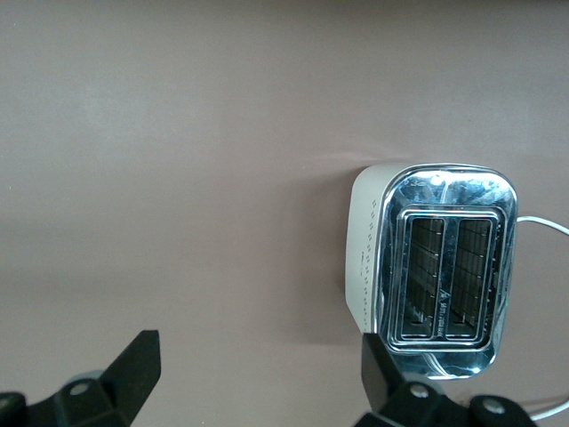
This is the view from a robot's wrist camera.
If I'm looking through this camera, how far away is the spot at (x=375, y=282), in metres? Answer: 0.385 m.
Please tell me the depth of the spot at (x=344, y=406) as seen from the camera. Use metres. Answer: 0.598 m.
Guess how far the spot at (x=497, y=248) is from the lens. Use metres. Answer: 0.379 m.
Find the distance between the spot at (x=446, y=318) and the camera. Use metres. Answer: 0.396 m.
